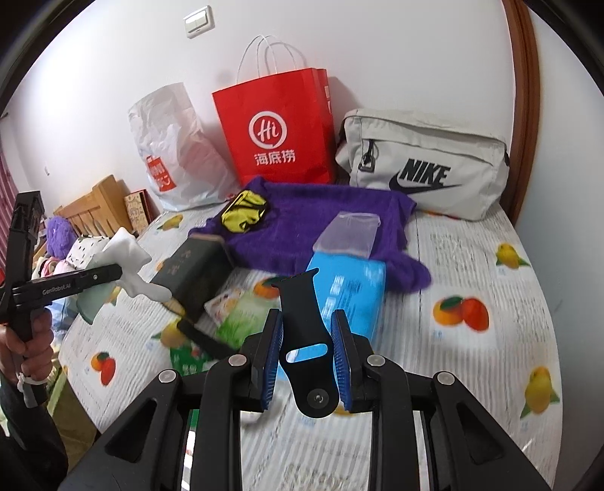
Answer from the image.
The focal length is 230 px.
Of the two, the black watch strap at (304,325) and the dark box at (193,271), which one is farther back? The dark box
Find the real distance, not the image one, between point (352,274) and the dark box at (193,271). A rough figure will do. 206 mm
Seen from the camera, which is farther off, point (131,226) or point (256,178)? Point (131,226)
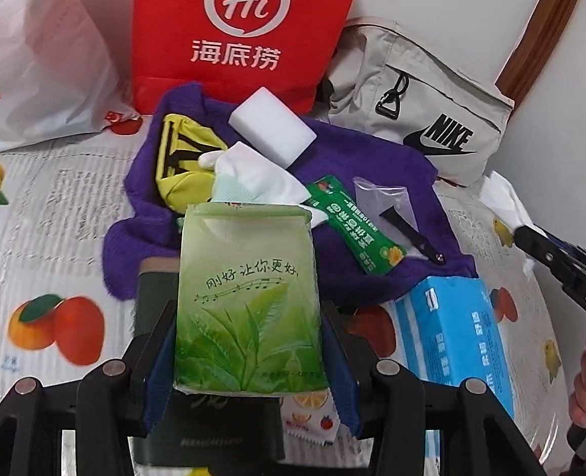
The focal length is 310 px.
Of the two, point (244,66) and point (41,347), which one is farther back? Point (244,66)
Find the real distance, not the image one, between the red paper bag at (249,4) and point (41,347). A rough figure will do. 354 mm
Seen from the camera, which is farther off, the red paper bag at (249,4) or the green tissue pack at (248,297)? The red paper bag
